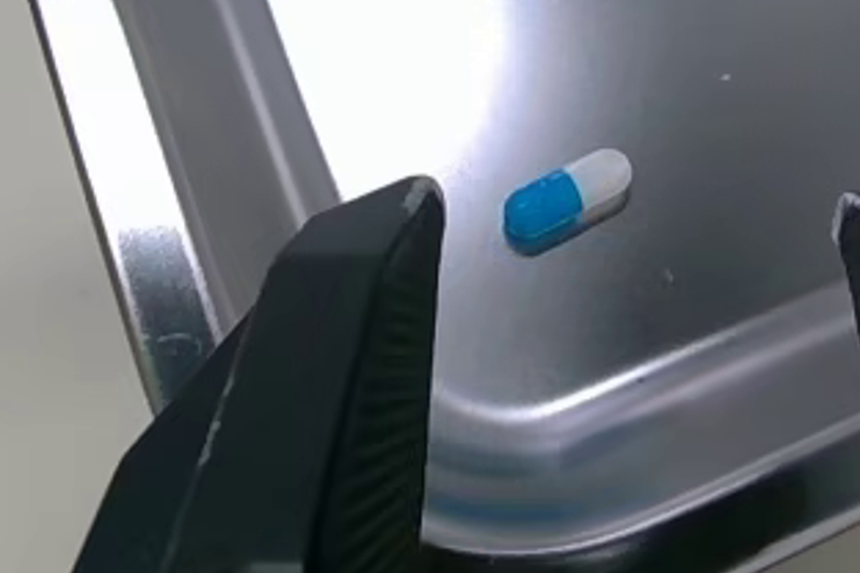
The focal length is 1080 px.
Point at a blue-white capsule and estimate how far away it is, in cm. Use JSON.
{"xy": [574, 196], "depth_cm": 16.9}
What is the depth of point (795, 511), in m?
0.131
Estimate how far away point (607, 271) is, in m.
0.167
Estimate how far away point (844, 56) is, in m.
0.186
